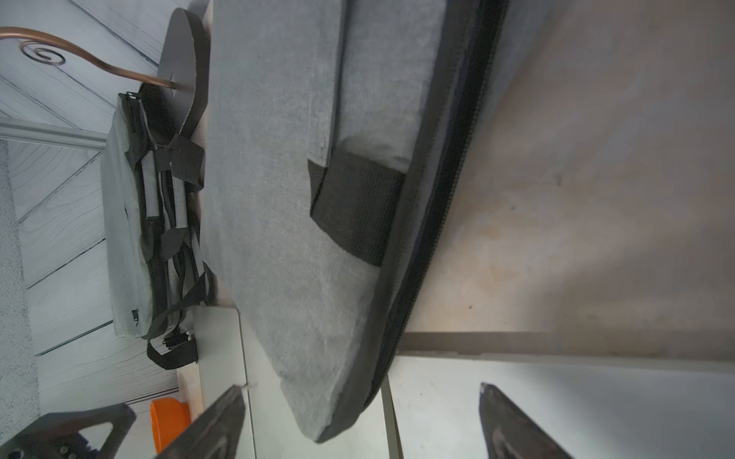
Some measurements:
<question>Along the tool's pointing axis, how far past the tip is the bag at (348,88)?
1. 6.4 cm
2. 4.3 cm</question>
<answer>1</answer>
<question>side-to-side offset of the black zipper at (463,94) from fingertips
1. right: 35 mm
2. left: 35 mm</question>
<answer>1</answer>
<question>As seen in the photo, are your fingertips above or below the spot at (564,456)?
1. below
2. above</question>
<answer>2</answer>
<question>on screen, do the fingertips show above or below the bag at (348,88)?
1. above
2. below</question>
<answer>2</answer>
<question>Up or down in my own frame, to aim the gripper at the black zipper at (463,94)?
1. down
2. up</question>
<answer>2</answer>
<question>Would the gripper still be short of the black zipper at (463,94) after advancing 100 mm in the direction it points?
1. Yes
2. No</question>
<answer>2</answer>
